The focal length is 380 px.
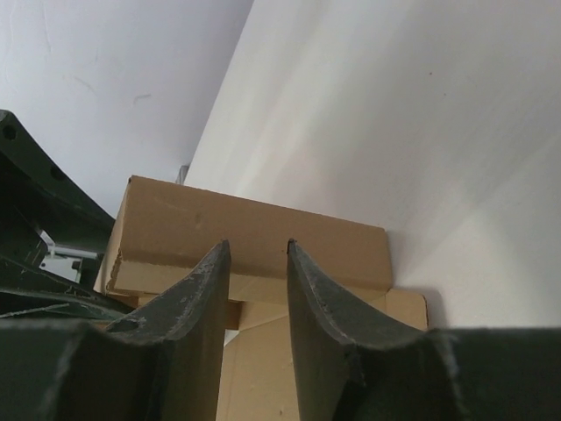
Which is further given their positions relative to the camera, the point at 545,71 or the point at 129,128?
the point at 129,128

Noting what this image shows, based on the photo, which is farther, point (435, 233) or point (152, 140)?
point (152, 140)

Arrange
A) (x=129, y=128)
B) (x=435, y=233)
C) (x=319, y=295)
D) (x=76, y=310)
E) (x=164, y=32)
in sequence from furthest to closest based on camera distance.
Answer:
1. (x=129, y=128)
2. (x=164, y=32)
3. (x=76, y=310)
4. (x=435, y=233)
5. (x=319, y=295)

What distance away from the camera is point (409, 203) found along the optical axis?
0.193 meters

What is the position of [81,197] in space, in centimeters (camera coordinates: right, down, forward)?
(-11.9, -0.8, 21.8)

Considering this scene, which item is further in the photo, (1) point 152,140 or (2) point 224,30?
(1) point 152,140

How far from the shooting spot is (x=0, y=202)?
0.203 metres

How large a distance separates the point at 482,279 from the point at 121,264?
0.463 feet

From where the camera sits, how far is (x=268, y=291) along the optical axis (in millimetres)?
176

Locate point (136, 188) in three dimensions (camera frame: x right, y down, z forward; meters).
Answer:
(-0.060, -0.009, 0.153)

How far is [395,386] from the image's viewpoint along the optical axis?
0.043 metres

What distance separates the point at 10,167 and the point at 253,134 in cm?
27.0

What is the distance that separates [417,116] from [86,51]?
60.4 cm

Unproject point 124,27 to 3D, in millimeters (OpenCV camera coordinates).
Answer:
(-252, -296, 595)

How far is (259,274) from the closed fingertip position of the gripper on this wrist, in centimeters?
1.5

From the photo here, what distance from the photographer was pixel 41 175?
203mm

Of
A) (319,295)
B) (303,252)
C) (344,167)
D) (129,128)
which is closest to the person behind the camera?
(319,295)

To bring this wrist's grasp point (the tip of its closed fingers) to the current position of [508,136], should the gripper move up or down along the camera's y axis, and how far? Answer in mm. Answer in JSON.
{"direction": "up", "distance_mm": 46}

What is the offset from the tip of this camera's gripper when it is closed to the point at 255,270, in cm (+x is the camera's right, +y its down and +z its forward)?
(-0.2, 0.8, 1.0)

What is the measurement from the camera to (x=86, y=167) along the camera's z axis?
74.5cm

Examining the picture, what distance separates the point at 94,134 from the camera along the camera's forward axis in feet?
2.310

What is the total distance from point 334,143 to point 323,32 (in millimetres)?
120

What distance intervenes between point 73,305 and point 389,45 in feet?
0.797

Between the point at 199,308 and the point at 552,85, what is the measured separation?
14.7 cm

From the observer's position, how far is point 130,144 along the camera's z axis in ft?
2.404

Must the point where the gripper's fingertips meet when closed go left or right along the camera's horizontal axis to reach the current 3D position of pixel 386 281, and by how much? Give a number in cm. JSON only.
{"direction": "right", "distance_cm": 6.0}

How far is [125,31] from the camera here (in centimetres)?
60.0
